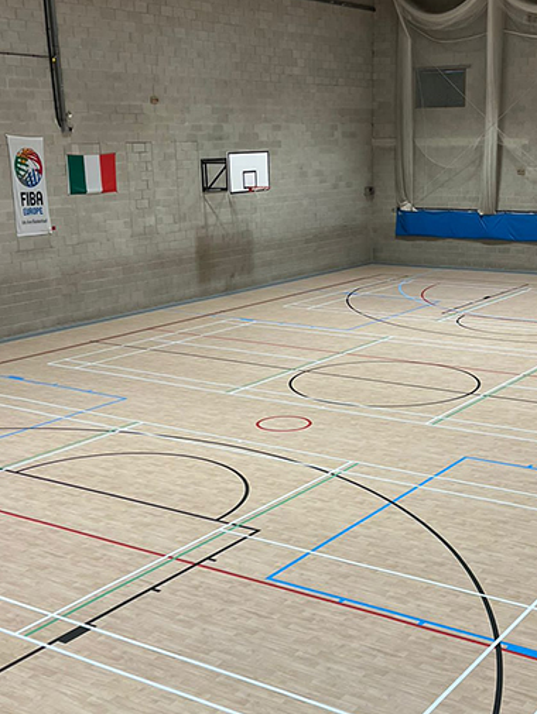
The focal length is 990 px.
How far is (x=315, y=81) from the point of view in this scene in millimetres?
20775

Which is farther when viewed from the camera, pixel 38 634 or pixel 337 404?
pixel 337 404

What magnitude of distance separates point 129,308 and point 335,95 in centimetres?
755

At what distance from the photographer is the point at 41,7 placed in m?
14.8

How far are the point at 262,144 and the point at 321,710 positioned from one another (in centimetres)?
1541

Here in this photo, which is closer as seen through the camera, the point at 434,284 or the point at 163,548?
the point at 163,548

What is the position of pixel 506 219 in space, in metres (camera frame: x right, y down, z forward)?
(5.03, -2.89, 21.07)

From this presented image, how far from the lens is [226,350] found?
13726 mm

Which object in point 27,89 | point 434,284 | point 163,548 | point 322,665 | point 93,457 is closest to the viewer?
point 322,665

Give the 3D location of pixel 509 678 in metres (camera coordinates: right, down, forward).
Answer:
(1.31, 1.74, 5.15)

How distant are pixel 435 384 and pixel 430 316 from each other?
4.61 m

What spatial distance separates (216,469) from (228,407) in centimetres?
205

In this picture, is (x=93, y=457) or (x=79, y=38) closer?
(x=93, y=457)

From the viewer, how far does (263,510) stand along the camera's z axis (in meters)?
7.73

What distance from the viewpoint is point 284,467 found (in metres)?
8.71

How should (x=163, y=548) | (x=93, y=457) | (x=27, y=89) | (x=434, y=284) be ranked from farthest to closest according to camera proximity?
(x=434, y=284)
(x=27, y=89)
(x=93, y=457)
(x=163, y=548)

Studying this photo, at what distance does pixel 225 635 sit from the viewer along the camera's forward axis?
5.76m

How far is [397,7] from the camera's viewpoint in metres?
21.8

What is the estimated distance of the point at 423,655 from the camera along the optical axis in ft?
17.8

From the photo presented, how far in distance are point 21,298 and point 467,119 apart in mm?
10985

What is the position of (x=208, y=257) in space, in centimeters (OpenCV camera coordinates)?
(-106, -176, 1824)

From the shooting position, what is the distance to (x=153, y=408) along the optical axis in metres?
10.8

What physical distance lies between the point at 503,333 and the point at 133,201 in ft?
20.8
